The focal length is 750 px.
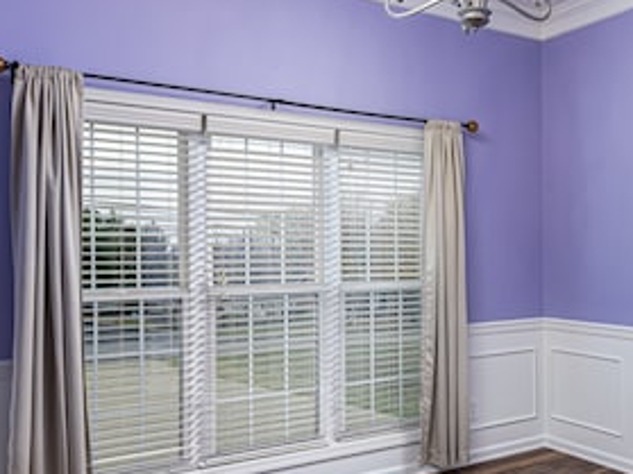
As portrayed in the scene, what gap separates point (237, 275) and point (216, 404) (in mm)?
662

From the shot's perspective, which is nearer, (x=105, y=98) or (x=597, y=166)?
(x=105, y=98)

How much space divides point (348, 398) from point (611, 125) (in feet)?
7.54

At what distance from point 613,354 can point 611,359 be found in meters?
0.03

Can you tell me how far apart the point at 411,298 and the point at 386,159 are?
0.85 m

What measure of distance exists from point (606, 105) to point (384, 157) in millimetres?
1450

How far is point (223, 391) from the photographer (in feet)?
13.2

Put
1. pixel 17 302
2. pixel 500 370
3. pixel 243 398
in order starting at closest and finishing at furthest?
pixel 17 302 → pixel 243 398 → pixel 500 370

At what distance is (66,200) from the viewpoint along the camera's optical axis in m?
3.47

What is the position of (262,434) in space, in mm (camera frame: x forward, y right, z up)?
(4095, -263, -1042)

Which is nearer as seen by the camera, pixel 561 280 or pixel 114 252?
pixel 114 252

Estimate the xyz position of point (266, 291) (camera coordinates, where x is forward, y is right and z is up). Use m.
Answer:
(4.09, -0.24, -0.29)

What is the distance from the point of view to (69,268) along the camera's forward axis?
11.4ft

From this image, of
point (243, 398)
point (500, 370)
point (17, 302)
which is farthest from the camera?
point (500, 370)

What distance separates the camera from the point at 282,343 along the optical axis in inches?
164

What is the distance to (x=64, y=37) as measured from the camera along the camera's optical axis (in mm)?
3664

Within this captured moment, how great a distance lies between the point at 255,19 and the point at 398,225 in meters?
1.42

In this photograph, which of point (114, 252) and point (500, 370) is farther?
point (500, 370)

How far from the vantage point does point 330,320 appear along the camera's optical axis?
4272mm

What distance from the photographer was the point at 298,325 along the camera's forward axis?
419 centimetres

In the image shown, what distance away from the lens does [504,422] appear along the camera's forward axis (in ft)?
15.7

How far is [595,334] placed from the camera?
4514mm

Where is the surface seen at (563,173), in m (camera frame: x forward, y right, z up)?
(4.78, 1.65, 0.42)
